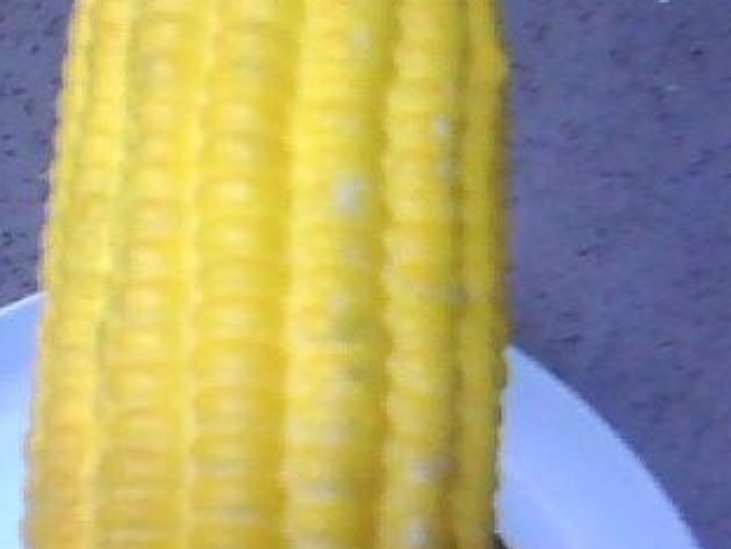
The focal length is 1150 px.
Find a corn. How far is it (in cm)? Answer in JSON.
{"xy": [265, 439], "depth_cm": 8.5}
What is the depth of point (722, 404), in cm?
25.8
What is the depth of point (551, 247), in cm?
27.5
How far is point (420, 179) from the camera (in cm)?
9.3
